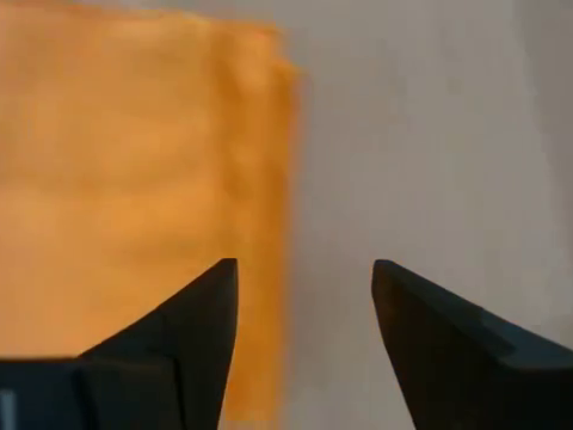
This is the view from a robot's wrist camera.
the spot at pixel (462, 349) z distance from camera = 6.4 centimeters
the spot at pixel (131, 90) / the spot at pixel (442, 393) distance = 19.0 centimeters
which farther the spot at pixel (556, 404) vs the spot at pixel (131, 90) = The spot at pixel (131, 90)
